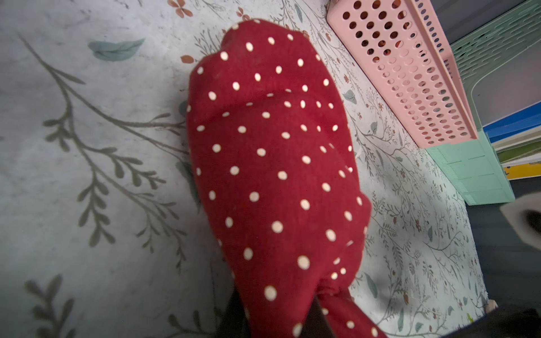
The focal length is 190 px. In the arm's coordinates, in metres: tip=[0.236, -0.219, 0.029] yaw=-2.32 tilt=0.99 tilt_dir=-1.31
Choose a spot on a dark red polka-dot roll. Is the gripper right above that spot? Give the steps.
Dark red polka-dot roll: pixel (288, 207)
Where the gripper would land: (249, 270)
Error right in the image ~ -0.020 m (measured parallel to the ground, though from here the point appears right of the landing spot)
Error up in the image ~ 0.027 m
Image right, in the arm's axes = (cos(yaw), sin(yaw)) = (cos(-2.32), sin(-2.32)) = (-0.681, -0.732)
Image up, in the arm's axes = (-sin(yaw), cos(yaw)) = (0.732, -0.681)
Move = error right * image right + error up * image up = -0.020 * (-0.681, -0.732) + 0.027 * (0.732, -0.681) = (0.033, -0.004) m
New position = tip + move = (0.236, -0.219) + (0.033, -0.004) = (0.269, -0.223) m
Distance to move = sqrt(0.033**2 + (-0.004)**2) = 0.033 m
Lined up (within 0.02 m)? 0.033 >= 0.02, so no
